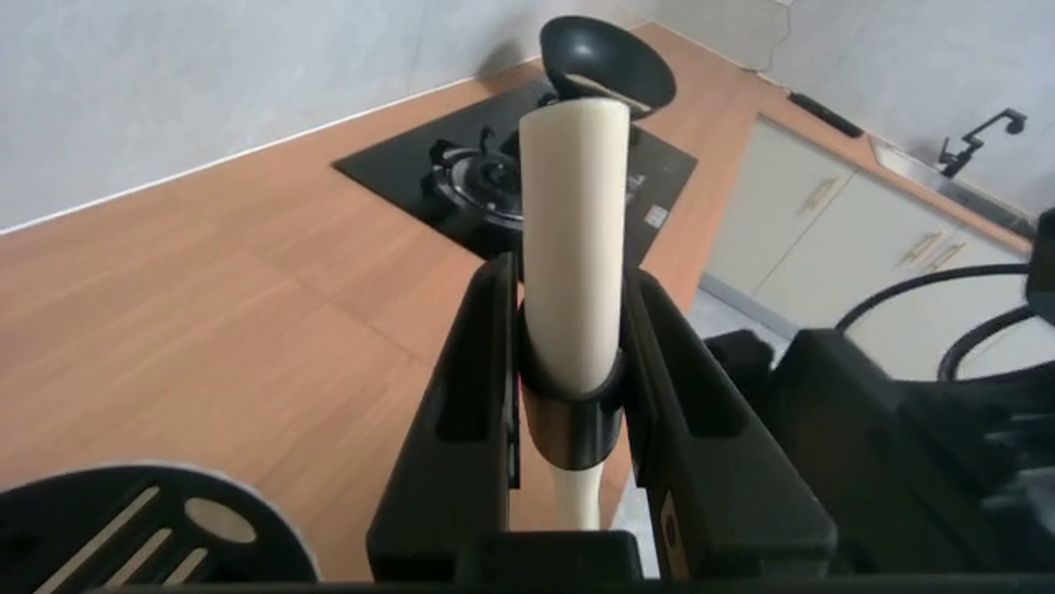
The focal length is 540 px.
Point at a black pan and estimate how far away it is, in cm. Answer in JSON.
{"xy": [609, 61], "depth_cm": 109.2}
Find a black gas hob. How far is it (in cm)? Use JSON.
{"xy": [478, 165], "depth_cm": 75.9}
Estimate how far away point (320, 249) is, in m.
0.561
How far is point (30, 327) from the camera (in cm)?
39.6
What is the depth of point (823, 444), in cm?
17.5
